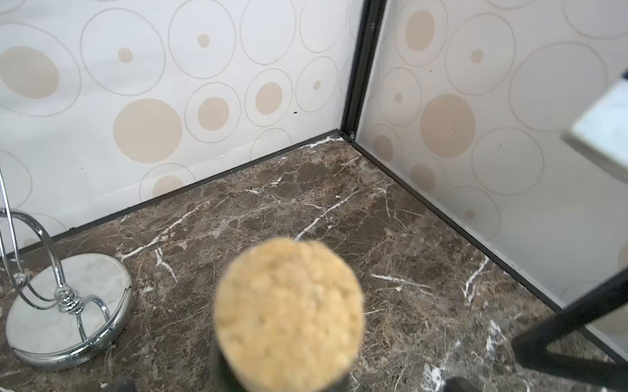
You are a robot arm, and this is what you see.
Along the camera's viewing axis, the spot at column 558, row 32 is 419 mm out.
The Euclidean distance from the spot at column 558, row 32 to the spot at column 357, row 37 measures 320 mm.
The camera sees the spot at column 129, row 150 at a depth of 477 mm.
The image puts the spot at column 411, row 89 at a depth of 607 mm.
